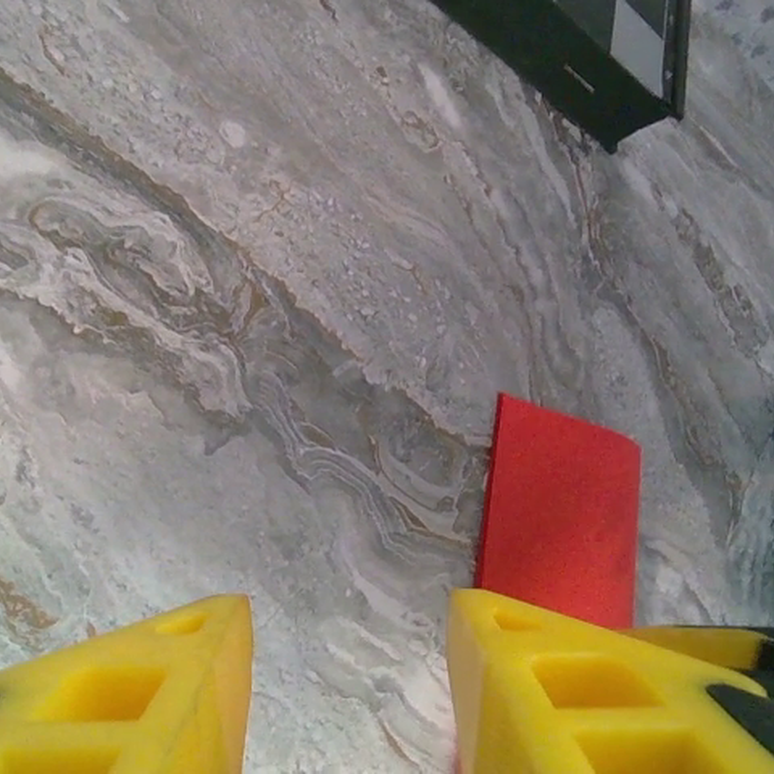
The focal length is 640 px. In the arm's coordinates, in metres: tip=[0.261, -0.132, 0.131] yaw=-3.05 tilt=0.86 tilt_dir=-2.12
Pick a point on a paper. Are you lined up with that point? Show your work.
Paper: at (560, 515)
Where the gripper would land if it went straight down: (123, 571)
Gap right in the image ≈ 0.197 m
Gap up in the image ≈ 0.017 m
Image right, in the arm's axes = (cos(yaw), sin(yaw)) = (cos(-3.05), sin(-3.05)) = (-0.996, -0.091)
Image up, in the arm's axes = (-sin(yaw), cos(yaw)) = (0.091, -0.996)
Move = gap right * image right + gap up * image up = 0.197 * (-0.996, -0.091) + 0.017 * (0.091, -0.996) = (-0.195, -0.035) m
New position = tip + move = (0.261, -0.132) + (-0.195, -0.035) = (0.066, -0.167) m
Length of the move = sqrt((-0.195)^2 + (-0.035)^2) = 0.198 m
Lined up (within 0.02 m)? 0.198 >= 0.02, so no
